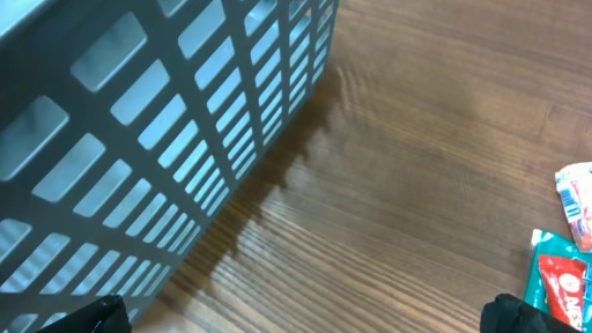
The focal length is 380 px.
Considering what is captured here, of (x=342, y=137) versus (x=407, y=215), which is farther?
(x=342, y=137)

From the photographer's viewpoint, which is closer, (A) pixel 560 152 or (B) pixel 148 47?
(B) pixel 148 47

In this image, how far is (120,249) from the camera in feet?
0.65

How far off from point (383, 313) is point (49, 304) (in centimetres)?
23.3

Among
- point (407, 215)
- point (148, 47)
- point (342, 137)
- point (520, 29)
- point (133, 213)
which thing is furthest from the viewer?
point (520, 29)

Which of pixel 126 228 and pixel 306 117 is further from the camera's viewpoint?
pixel 306 117

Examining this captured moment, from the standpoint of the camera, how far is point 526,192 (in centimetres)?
33.2

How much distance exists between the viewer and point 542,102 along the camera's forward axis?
367mm

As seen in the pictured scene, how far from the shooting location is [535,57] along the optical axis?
1.273 ft

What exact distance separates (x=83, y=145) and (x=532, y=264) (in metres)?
0.34

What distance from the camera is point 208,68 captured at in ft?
0.58

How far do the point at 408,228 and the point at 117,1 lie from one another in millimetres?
281

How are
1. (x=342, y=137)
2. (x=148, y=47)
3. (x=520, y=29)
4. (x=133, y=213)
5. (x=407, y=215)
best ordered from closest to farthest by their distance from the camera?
(x=148, y=47) < (x=133, y=213) < (x=407, y=215) < (x=342, y=137) < (x=520, y=29)

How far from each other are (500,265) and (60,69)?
0.33m

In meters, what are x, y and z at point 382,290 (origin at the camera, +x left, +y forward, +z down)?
(-0.073, 0.308, 0.105)

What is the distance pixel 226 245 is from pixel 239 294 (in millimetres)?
44

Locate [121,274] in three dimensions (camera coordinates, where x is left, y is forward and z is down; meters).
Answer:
(0.100, 0.216, 0.062)

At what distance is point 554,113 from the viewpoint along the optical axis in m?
0.36

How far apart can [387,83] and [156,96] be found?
0.28 m

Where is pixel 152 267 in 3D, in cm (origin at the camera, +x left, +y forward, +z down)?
(9.4, 24.7, 6.7)

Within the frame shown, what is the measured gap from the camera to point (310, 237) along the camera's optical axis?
331 mm

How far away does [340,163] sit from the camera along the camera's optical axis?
35.7 centimetres

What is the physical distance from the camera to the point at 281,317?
30.6 centimetres
